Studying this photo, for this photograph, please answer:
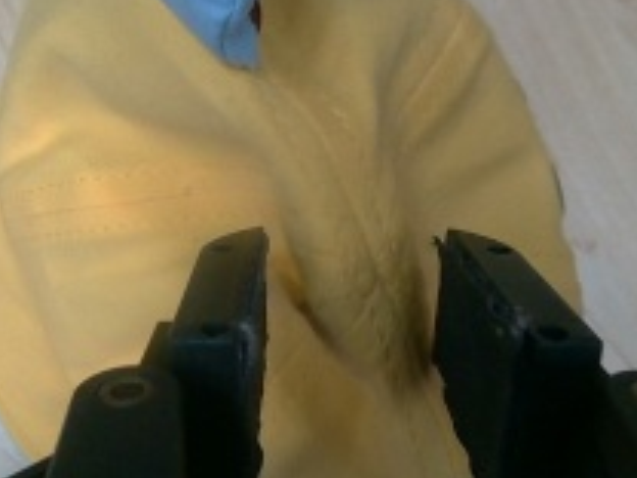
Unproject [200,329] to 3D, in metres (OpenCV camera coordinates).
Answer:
(-0.014, 0.010, 0.076)

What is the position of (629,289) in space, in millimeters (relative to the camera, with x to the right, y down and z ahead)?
(118, 19, 258)

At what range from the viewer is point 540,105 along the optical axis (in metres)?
0.25

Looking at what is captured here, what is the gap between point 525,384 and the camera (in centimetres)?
7.6

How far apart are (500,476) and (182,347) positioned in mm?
41

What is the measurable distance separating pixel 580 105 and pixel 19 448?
0.23m

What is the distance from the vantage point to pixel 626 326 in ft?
0.84

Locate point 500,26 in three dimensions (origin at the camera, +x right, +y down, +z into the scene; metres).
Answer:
(0.065, -0.077, 0.246)

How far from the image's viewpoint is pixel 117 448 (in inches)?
2.39

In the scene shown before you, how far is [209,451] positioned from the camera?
77 mm

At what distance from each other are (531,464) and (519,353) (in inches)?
0.55

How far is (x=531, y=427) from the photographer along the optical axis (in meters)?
0.08

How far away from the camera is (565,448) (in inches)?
3.06

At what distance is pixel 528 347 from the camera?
7.5 centimetres

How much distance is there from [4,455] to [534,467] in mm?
189

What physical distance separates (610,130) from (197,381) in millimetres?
226

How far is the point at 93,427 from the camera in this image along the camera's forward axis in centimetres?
6.3
